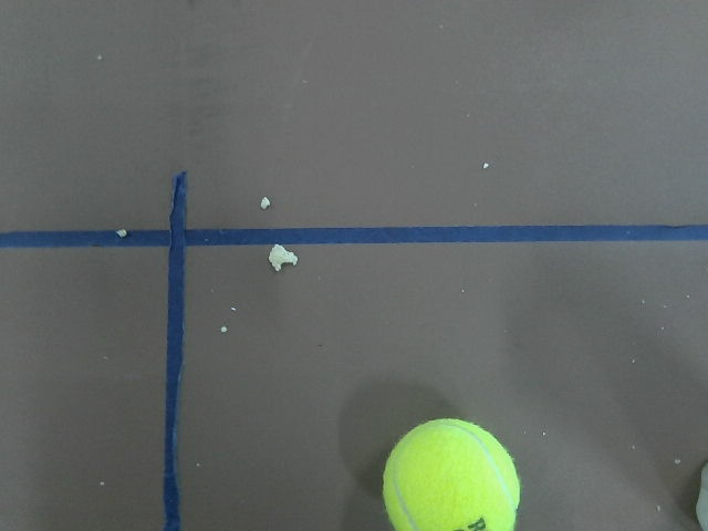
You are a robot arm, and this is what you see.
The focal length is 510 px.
**Question:** Tell me the distance from the viewpoint to the surface at column 144, row 350. Report lengths in cm. Round it. Leave out the unit.
**Answer:** 30

**Question:** Give me the range from the camera to the surface at column 207, row 99. Report lengths in cm. Round it. Leave out the unit.
**Answer:** 31

**Question:** Which is farther from the spot the photo was taken from, the surface at column 482, row 435 or the surface at column 163, row 249?
**Answer:** surface at column 163, row 249

**Question:** Say the depth of the surface at column 687, row 186. Report lengths in cm. Round it. Leave out the unit.
**Answer:** 32

**Question:** depth from camera for the surface at column 81, row 60
Report lengths in cm. Round it. Leave out the unit.
**Answer:** 31

**Question:** What distance separates the surface at column 591, row 28 from the camera, in cm? Round it. Leave out the unit.
**Answer:** 33

**Question:** Distance of the surface at column 482, row 435 relative to the surface at column 207, row 99, in cm? Round it. Leave out the unit.
**Answer:** 25

